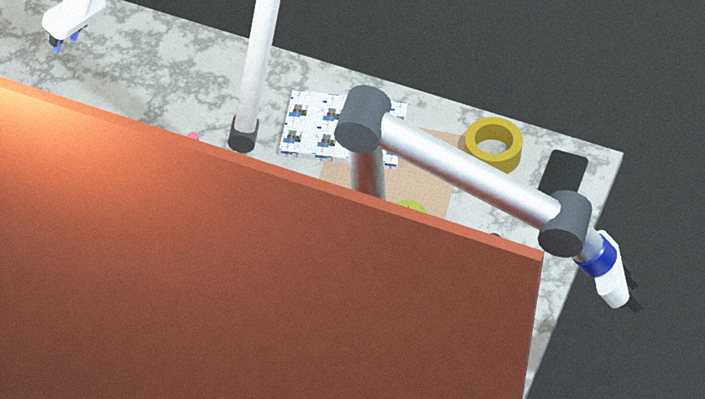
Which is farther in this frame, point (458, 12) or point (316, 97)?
point (458, 12)

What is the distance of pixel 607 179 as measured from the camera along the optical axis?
352.9 cm

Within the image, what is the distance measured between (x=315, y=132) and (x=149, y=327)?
52.0 cm

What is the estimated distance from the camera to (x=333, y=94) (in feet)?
11.937

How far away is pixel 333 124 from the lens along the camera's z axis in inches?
141.34

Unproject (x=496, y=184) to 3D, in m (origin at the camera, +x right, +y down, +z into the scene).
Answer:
(0.229, -0.023, 2.872)

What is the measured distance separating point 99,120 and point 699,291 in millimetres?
1791

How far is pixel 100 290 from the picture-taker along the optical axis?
335.1cm

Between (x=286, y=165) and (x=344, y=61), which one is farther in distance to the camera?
(x=344, y=61)

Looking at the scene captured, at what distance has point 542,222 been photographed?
2.888 m

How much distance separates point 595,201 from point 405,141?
2.489ft

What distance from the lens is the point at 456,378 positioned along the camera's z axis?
10.182 feet

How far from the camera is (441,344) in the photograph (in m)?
3.040

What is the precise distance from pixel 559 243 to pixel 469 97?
170.0cm

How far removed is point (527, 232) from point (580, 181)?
0.162 metres

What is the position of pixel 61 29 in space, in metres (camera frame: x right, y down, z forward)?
(-0.505, -0.295, 3.137)

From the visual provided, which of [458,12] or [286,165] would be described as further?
[458,12]

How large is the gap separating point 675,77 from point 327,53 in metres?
0.891

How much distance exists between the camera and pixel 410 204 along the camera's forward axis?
3.396 m

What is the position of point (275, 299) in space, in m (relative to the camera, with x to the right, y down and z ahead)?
(-0.134, 0.174, 3.137)

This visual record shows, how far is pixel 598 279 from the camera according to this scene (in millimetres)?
2959
